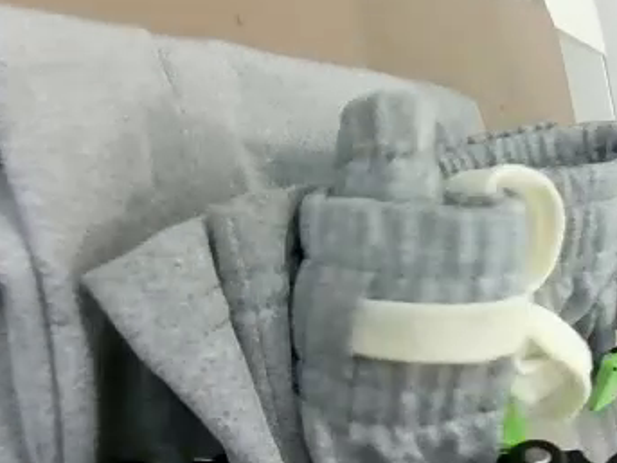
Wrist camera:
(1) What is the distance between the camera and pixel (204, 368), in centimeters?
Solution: 9.4 centimeters
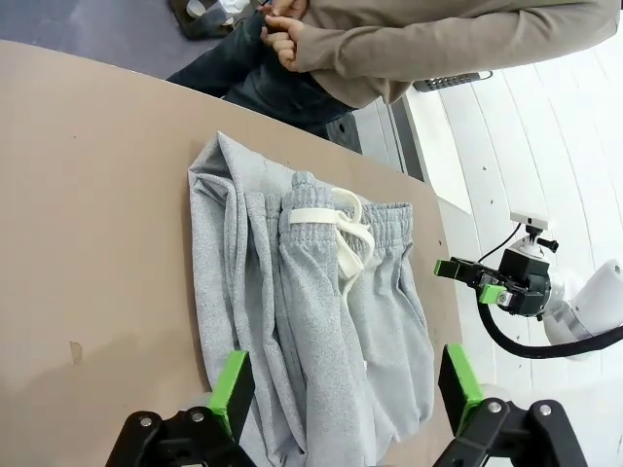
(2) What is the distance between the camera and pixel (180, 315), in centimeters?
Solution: 21.2 centimeters
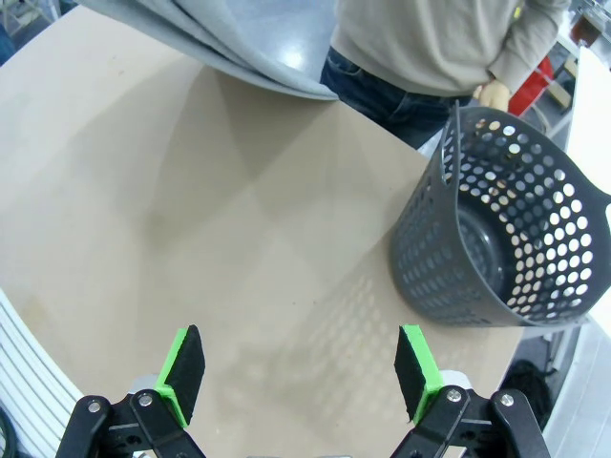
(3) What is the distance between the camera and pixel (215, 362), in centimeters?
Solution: 39.2 centimeters
